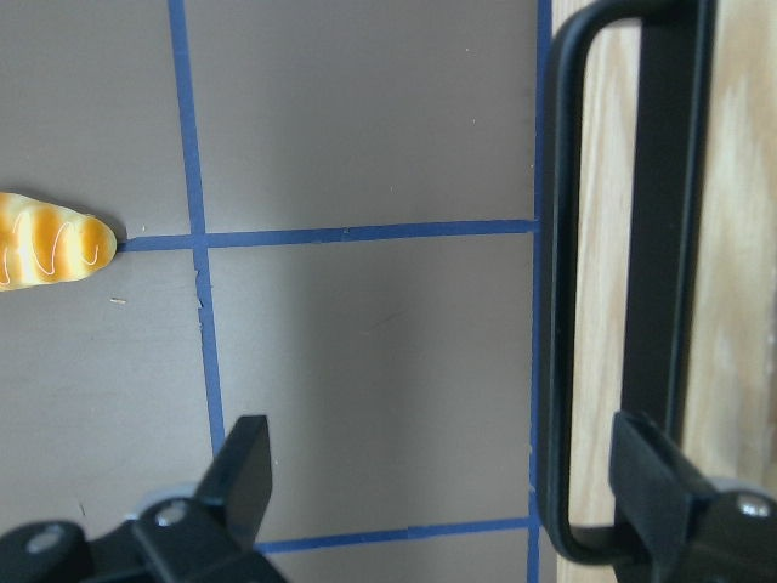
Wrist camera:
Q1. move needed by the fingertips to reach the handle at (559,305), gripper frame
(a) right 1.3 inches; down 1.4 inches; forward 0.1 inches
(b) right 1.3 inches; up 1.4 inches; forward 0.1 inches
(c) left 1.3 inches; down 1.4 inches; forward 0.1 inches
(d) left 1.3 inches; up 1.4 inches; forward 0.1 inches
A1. b

